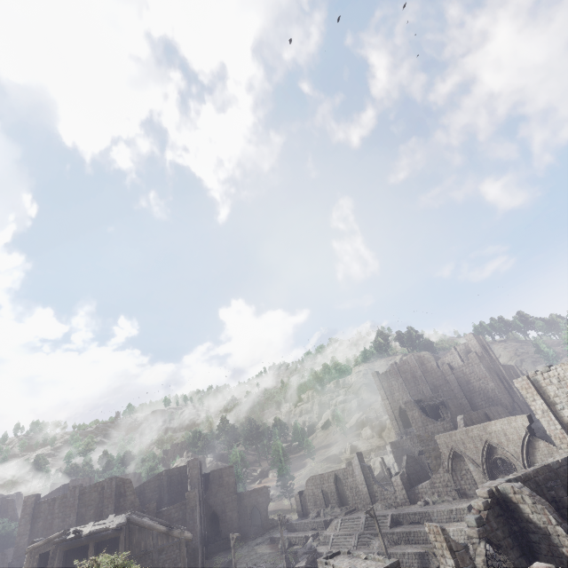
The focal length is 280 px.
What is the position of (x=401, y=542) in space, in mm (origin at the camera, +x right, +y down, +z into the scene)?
(11652, 25634, 28141)

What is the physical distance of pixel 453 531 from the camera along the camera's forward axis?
2511cm

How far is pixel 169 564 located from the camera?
86.5ft

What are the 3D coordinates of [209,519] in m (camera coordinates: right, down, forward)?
(-12.53, 39.38, 47.47)

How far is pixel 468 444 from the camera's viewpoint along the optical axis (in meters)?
29.5

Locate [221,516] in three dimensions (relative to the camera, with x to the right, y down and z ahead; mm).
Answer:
(-10541, 39247, 47844)

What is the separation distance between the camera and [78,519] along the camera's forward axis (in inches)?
1400

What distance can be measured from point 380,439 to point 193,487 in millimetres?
53687

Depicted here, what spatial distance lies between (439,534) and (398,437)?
1650 inches

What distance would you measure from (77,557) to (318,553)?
80.7 feet

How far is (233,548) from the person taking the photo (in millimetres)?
29844

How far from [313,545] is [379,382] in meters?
32.1

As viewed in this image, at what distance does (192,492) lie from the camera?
38219 mm

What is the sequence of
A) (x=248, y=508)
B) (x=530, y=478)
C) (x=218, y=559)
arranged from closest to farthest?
(x=530, y=478) → (x=218, y=559) → (x=248, y=508)

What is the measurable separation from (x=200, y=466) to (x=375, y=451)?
49016 mm

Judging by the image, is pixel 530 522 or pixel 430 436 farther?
pixel 430 436

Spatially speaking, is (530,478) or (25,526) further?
(25,526)

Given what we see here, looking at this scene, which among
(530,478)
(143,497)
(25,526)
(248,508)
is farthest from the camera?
(248,508)

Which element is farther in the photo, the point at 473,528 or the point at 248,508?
the point at 248,508

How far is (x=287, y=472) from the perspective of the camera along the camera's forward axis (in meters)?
59.9

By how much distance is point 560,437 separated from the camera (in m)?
22.9

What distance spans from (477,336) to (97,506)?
66.8 metres

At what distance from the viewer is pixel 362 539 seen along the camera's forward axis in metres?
31.0
